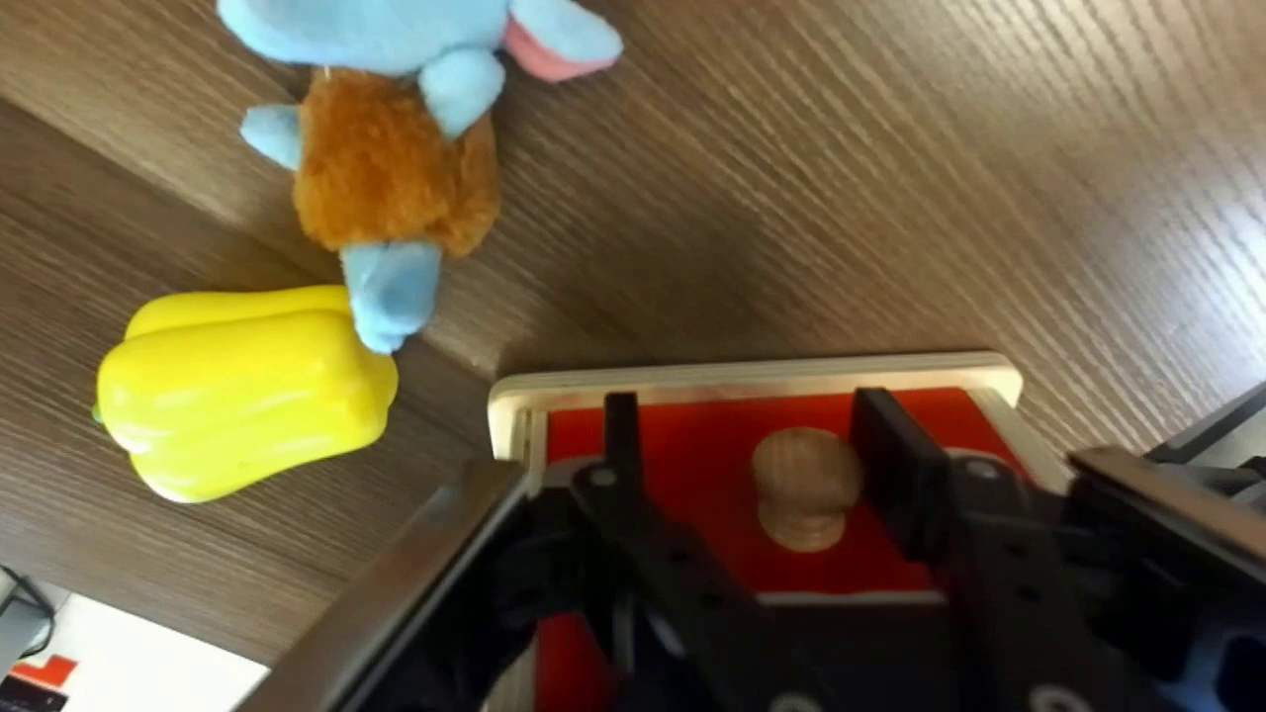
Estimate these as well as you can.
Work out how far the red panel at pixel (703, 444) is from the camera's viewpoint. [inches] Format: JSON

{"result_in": 7.2}

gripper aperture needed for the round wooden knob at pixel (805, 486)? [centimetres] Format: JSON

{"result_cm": 2.2}

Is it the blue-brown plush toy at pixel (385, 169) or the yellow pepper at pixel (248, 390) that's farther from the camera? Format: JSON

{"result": "yellow pepper"}

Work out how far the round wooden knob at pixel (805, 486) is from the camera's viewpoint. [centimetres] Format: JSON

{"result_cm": 15.5}

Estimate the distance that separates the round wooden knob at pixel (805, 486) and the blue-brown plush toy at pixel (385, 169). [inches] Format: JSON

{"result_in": 4.2}

